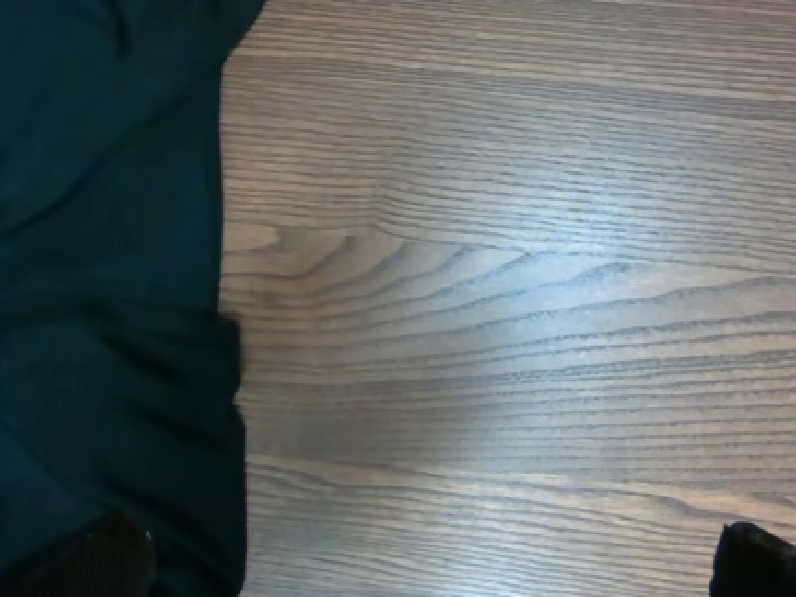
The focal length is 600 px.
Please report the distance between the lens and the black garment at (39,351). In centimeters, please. 29.8
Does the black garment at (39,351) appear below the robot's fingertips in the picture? no
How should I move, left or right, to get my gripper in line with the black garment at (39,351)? left
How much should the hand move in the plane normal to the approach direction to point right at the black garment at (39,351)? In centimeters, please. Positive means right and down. (-19.8, 6.7)
